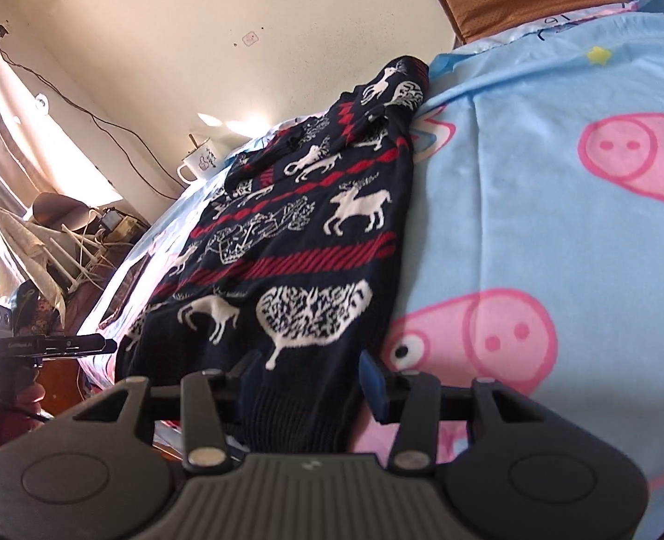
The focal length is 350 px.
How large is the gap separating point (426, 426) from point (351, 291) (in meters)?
0.12

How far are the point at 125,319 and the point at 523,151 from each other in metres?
0.51

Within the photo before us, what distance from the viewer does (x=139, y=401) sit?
0.227ft

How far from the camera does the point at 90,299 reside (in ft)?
2.43

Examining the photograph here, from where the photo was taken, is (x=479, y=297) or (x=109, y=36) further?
(x=109, y=36)

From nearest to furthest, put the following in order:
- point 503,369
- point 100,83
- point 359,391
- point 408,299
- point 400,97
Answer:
point 503,369
point 359,391
point 408,299
point 400,97
point 100,83

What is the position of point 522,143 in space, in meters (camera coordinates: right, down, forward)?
(0.131, -0.086, 0.197)

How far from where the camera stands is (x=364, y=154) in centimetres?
30.3

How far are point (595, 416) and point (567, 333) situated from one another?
37 millimetres

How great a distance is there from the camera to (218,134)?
68.8cm

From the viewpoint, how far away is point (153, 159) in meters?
0.80

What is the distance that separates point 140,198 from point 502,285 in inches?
38.39

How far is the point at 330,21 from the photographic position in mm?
440

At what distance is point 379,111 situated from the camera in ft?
0.97

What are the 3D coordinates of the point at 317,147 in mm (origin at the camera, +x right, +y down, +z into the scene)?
(-15, -132, 353)

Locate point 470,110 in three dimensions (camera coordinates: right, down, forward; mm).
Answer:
(121, -138, 259)

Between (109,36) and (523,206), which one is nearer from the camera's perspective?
(523,206)

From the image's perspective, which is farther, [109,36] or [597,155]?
[109,36]

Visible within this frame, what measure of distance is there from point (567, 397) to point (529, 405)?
4.7 centimetres

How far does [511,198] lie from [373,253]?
0.09 metres

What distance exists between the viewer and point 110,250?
798mm

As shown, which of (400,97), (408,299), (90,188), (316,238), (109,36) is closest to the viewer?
(408,299)

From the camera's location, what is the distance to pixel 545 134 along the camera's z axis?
0.621 feet
